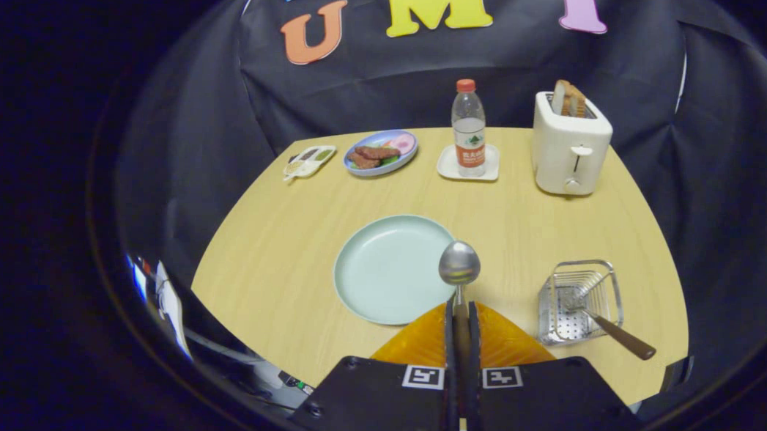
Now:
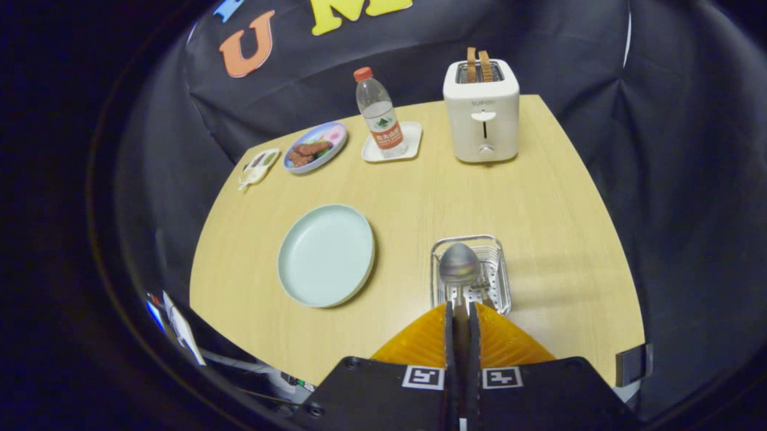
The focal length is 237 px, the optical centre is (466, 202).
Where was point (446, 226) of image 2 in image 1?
[531, 252]
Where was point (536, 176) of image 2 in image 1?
[609, 212]
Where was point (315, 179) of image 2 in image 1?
[380, 185]
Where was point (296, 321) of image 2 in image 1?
[344, 335]
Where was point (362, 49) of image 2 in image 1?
[436, 61]
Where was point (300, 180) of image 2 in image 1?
[362, 183]
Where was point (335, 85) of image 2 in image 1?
[400, 93]
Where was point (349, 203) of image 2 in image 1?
[424, 217]
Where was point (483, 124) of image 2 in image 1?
[577, 158]
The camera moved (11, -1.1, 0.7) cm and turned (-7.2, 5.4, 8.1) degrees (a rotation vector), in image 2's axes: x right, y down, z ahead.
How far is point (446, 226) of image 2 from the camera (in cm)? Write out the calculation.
In image 1: (531, 252)
Lens distortion: too large to triangulate
Depth ~ 37.1 cm
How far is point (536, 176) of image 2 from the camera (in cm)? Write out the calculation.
In image 1: (609, 212)
Lens distortion: too large to triangulate
Depth ~ 41.5 cm
